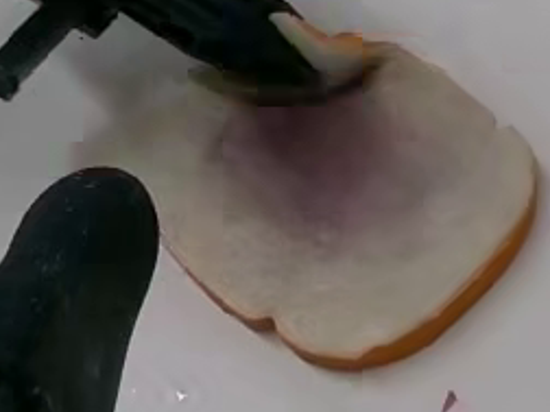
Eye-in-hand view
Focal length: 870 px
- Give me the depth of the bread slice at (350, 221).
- 25 cm
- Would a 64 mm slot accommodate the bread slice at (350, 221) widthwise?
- no
